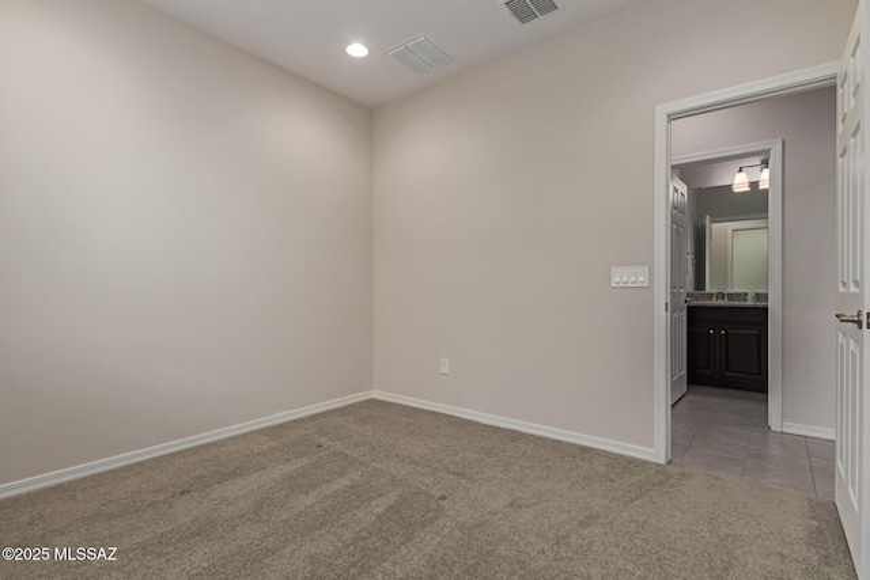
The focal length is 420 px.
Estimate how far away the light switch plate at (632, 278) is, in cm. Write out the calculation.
Edges: (610, 277), (649, 276)
Actual size ≈ 24.5 cm
Size in pixels = sqrt((649 - 610)^2 + (277 - 276)^2) = 39 px
Distance from the camera = focal length * actual size / size in pixels = 420 * 24.5 / 39 = 263.8 cm
